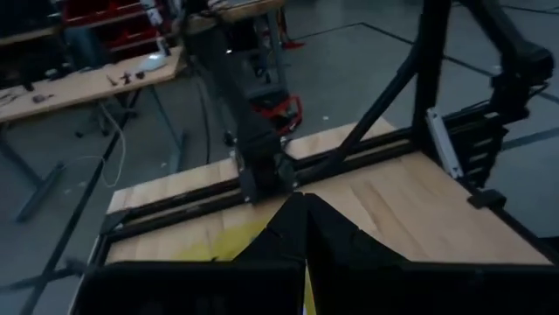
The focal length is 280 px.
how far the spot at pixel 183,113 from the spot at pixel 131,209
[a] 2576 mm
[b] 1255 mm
a
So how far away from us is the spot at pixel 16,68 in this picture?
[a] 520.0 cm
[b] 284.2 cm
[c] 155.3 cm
b
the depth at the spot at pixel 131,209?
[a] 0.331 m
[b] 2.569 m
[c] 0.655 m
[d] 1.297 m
c
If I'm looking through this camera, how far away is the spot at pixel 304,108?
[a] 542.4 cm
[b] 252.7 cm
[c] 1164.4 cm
b
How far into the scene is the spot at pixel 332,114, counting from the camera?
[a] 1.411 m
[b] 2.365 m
b
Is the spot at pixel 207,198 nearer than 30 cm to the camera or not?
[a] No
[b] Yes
a
